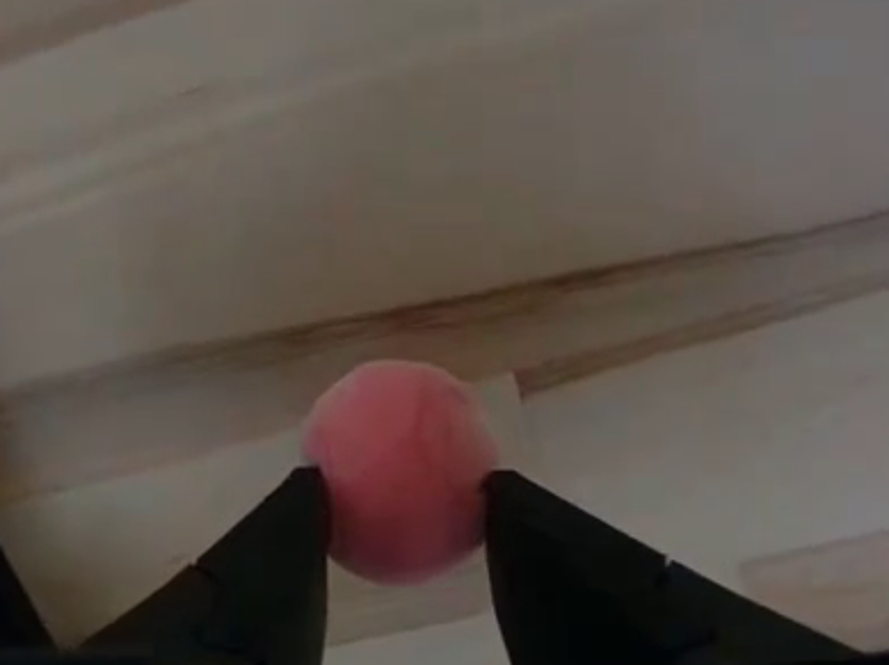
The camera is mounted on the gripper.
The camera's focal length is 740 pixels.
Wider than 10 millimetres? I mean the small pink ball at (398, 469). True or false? True.
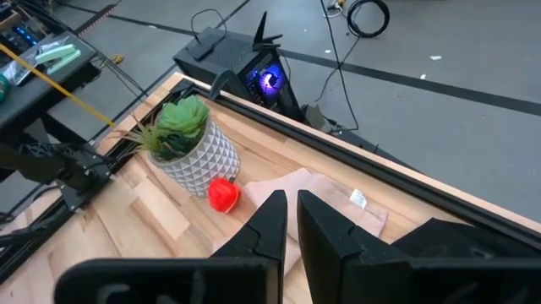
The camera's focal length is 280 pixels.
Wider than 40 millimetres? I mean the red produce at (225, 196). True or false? True.
